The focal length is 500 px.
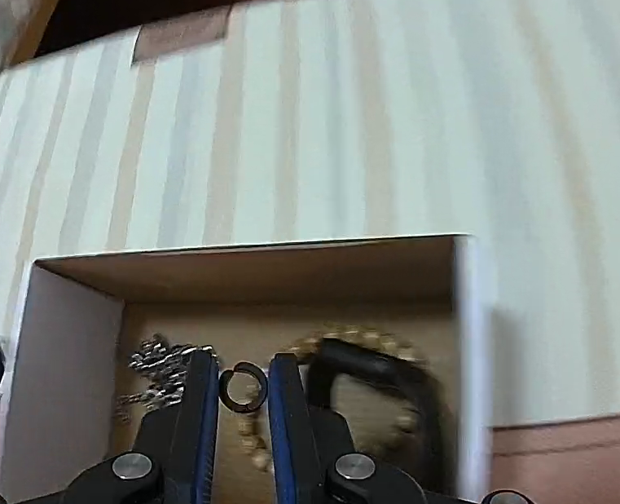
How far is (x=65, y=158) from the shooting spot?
31.0 centimetres

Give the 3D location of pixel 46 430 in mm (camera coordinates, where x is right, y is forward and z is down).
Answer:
(-114, 191, 81)

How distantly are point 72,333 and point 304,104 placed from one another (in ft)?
0.554

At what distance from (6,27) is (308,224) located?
0.486 meters

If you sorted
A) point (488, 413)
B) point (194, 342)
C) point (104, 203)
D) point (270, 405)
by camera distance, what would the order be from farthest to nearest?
point (104, 203), point (194, 342), point (488, 413), point (270, 405)

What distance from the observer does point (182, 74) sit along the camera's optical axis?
303 mm

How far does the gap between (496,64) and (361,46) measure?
7.8 centimetres

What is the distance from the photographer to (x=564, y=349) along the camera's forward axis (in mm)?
191

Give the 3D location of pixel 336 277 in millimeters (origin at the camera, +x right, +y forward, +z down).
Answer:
(10, 188, 10)

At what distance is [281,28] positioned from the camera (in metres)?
0.292

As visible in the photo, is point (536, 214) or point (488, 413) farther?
point (536, 214)

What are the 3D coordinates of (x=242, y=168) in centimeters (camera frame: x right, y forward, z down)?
(-3.6, 26.5, -4.5)

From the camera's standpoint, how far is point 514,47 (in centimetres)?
24.3

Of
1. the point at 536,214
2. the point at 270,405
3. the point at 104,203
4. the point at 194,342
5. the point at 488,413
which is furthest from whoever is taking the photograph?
the point at 104,203

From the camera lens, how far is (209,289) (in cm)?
21.3

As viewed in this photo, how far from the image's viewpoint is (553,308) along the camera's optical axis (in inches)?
7.81

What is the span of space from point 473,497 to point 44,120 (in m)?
0.363

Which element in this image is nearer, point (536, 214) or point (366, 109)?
point (536, 214)

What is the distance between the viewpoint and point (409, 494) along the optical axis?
75 millimetres

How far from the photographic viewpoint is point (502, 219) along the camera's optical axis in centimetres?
21.7

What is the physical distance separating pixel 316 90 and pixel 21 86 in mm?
268

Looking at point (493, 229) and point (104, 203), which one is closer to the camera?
point (493, 229)

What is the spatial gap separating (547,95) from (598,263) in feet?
0.293
